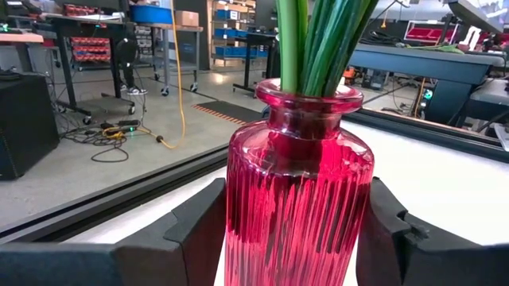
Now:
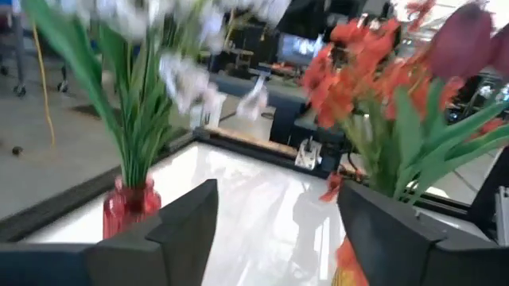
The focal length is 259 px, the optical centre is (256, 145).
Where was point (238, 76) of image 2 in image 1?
[377, 43]
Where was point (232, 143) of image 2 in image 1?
[382, 119]
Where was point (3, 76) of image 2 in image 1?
[155, 81]
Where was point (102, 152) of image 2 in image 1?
[222, 143]
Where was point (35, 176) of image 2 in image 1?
[170, 161]
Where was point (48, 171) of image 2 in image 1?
[179, 157]
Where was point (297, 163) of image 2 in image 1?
[506, 149]
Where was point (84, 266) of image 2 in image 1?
on the gripper
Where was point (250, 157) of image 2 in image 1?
[415, 138]
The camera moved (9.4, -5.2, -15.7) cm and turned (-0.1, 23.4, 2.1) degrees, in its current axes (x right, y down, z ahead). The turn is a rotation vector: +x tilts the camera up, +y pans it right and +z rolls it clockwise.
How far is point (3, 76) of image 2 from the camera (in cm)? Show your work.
Same point in image 1: (155, 81)
Lens distortion: small
Corrected for the turn = (155, 81) rotated by (0.1, -23.4, -2.1) degrees = (-4, 68)
Disparity in y = 68 - 76 = -8 px, too small to triangulate
Depth by eye ~ 344.0 cm
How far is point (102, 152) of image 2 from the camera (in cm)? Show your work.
Same point in image 1: (222, 143)
Lens distortion: small
Corrected for the turn = (222, 143) rotated by (0.1, -23.4, -2.1) degrees = (101, 146)
Disparity in y = 146 - 152 = -6 px, too small to triangulate
Depth by eye ~ 224.5 cm
